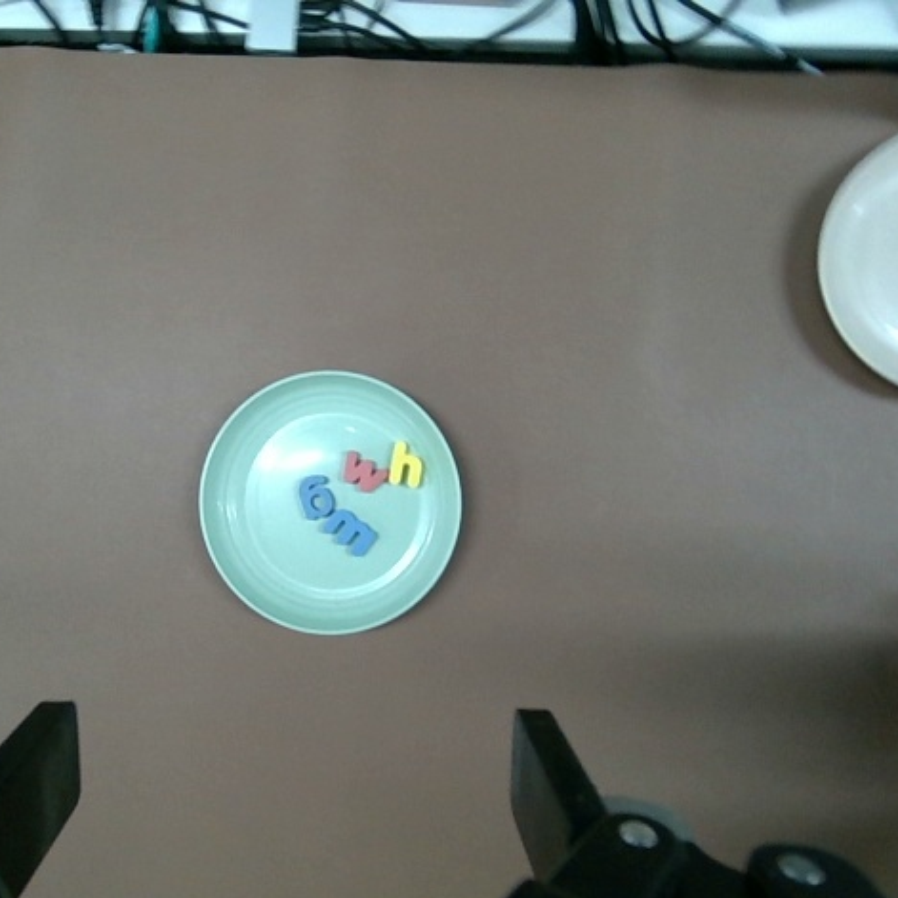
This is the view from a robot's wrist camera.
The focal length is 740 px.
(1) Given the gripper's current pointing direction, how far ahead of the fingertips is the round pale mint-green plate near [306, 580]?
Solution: 41.3 centimetres ahead.
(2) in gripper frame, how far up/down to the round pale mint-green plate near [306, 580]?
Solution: It's 6.4 centimetres down.
